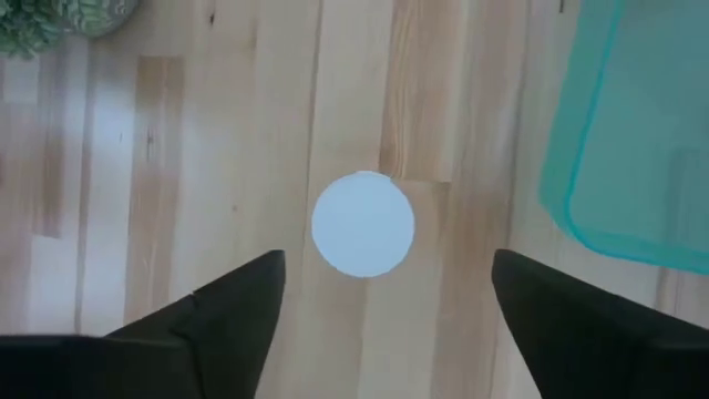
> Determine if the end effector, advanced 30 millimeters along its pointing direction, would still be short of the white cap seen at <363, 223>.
Yes.
